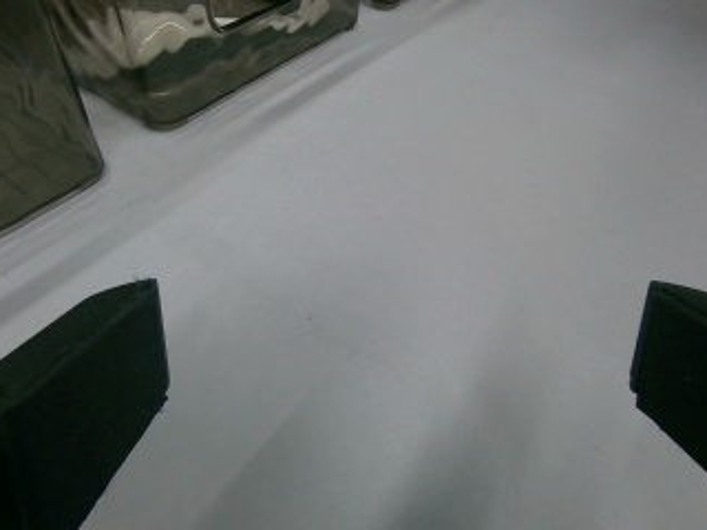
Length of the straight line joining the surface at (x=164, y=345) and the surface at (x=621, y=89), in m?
My estimate is 0.282 m.

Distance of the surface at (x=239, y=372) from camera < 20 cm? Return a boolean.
true

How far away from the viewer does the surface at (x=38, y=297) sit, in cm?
Looks like 14.7 cm.

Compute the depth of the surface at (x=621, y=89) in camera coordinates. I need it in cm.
The camera is 26.6 cm from the surface at (x=621, y=89).

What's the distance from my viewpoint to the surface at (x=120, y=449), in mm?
71 mm.

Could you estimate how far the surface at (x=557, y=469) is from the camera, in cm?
Close to 12.9 cm.

